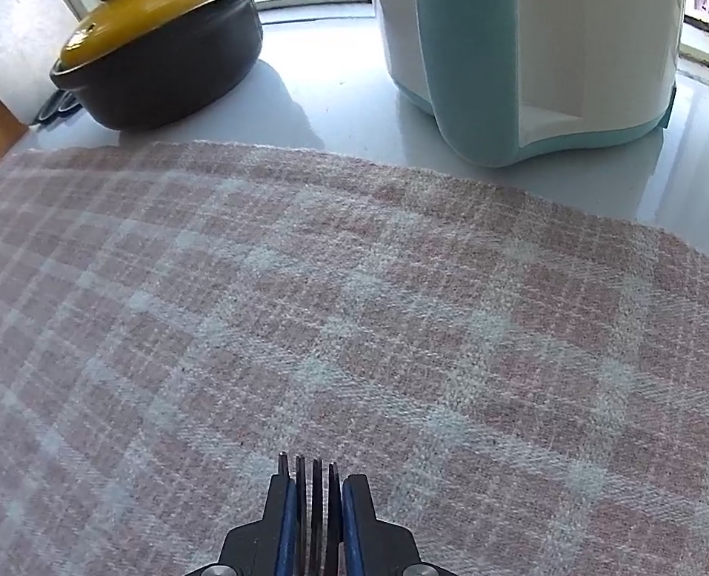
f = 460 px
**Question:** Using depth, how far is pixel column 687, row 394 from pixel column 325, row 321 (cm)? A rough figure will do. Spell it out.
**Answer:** Thirteen centimetres

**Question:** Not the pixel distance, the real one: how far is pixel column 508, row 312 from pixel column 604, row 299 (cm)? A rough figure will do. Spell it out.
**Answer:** Four centimetres

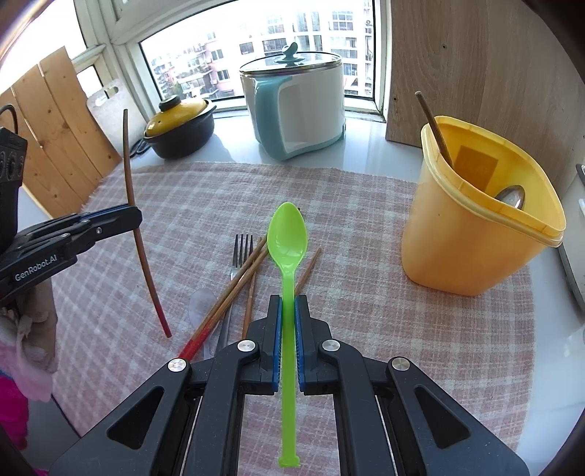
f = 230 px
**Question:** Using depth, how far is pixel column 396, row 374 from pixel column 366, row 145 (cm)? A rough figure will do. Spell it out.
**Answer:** Thirty-eight centimetres

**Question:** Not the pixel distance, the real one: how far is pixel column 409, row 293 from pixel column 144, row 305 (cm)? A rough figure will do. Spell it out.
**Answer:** Thirty-one centimetres

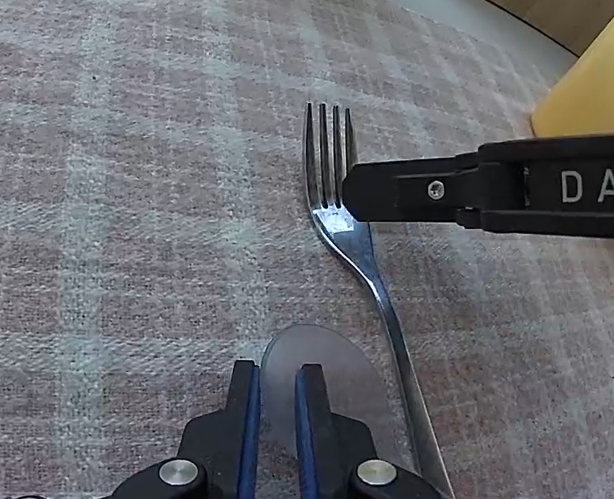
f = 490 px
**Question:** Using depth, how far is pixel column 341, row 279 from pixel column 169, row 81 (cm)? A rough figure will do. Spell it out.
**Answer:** Ten centimetres

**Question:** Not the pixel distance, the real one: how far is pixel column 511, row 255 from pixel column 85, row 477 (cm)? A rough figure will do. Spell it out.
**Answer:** Nineteen centimetres

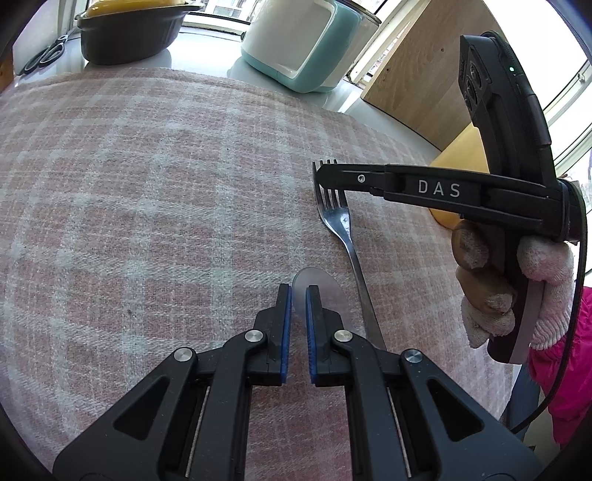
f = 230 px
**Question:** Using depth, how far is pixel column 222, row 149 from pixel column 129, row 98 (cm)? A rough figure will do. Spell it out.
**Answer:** Eleven centimetres

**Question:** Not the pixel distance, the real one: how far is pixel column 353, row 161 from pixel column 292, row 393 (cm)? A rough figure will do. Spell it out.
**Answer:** Twenty-two centimetres

